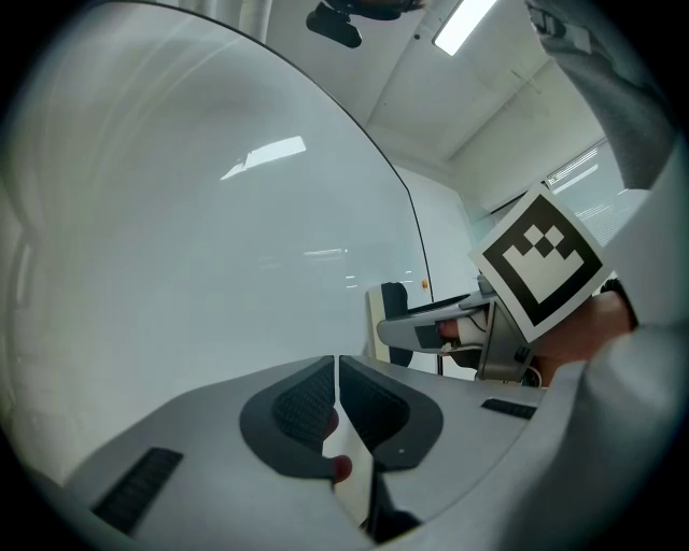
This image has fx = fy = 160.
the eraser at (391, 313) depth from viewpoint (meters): 0.189
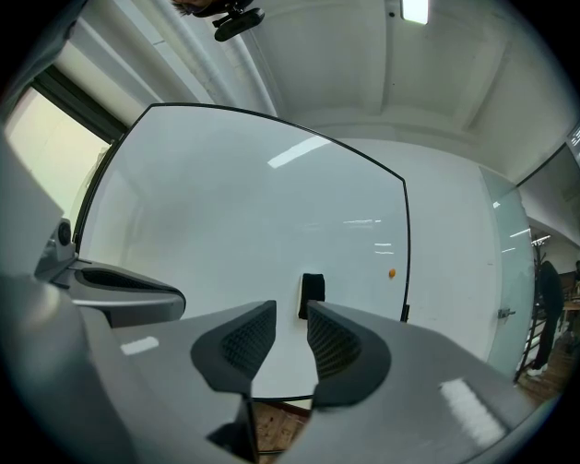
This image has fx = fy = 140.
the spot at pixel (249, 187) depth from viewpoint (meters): 0.351
